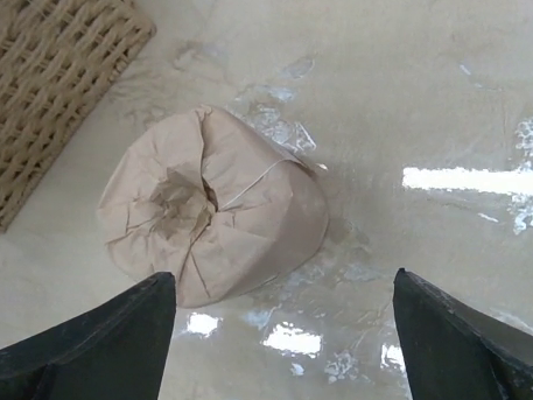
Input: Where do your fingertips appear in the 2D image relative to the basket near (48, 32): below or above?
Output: below
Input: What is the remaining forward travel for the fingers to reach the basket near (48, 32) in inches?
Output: approximately 8.8 inches
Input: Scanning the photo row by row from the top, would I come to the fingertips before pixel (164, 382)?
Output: yes
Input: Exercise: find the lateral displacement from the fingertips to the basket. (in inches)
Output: 6.5 inches to the left
